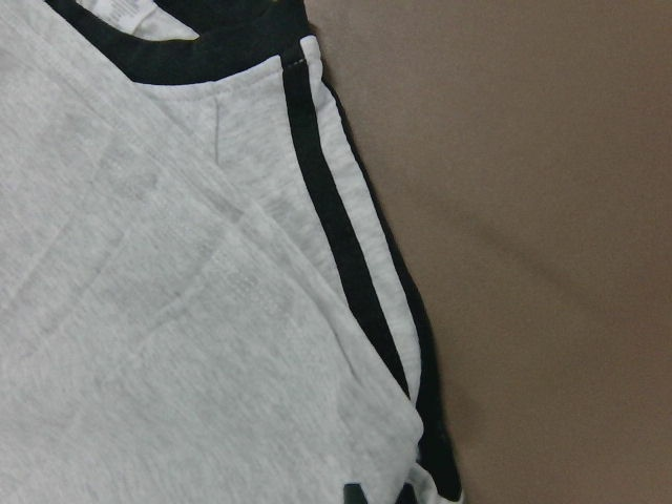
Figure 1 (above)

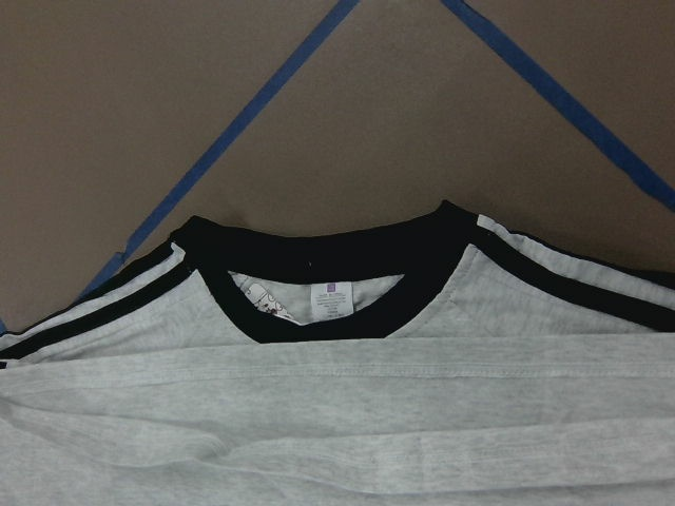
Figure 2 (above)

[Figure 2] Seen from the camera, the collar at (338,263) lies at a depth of 28.5 centimeters.
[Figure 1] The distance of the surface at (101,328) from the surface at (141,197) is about 5.9 centimeters.
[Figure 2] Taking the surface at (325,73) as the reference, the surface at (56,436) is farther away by 5.8 centimeters.
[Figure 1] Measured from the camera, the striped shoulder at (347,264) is 18.9 centimeters away.
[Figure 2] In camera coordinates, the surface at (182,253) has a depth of 31.9 centimeters.
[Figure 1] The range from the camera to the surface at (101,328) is 21.0 centimeters.
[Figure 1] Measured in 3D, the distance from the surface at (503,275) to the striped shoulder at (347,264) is 5.9 centimeters.
